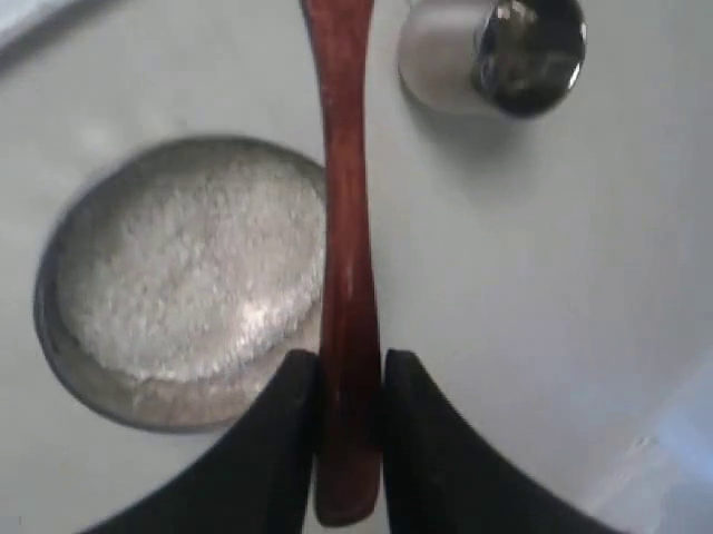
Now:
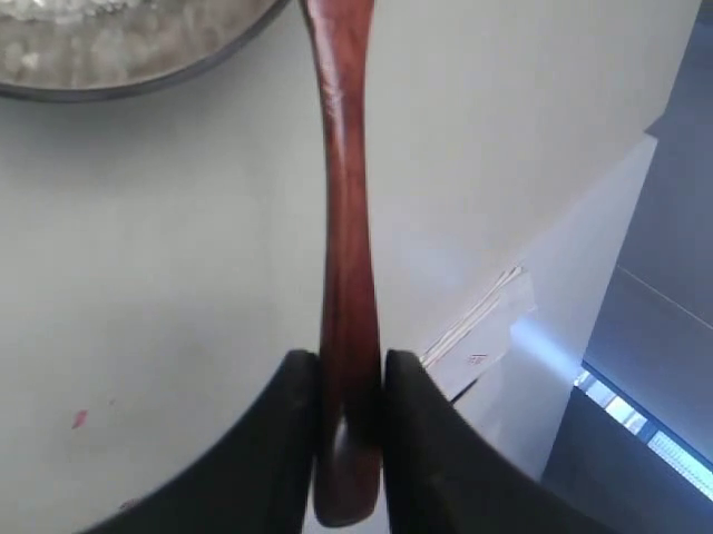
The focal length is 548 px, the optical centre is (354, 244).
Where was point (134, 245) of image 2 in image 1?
hidden
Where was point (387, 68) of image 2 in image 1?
[450, 318]
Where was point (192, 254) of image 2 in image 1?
hidden
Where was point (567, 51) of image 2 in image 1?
[625, 260]
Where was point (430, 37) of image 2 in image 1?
[482, 289]
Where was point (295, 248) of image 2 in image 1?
hidden
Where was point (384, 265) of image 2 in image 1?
hidden
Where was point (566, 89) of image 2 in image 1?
[638, 286]
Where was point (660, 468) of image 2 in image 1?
out of view
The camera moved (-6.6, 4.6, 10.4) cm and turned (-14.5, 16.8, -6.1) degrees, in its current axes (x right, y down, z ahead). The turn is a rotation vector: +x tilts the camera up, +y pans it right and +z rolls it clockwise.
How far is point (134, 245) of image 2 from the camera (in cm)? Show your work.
Same point in image 1: hidden, so can't triangulate
Estimated depth ≈ 24.7 cm
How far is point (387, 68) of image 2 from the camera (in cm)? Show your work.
Same point in image 1: (450, 318)
Lens distortion: small
Without the rotation = (450, 318) rotated by (14.5, -16.8, 6.1) degrees = (287, 179)
Shift in y = 179 − 68 = 111 px
Pixels from centre = 179 − 244 = -65 px
Depth = (focal length × move down − pixels from centre × move ahead) / shift = (548 × 4.6 − (-65) × 10.4) / 111 = (2520.8 − (-676)) / 111 = 3196.8 / 111 = 28.8 cm
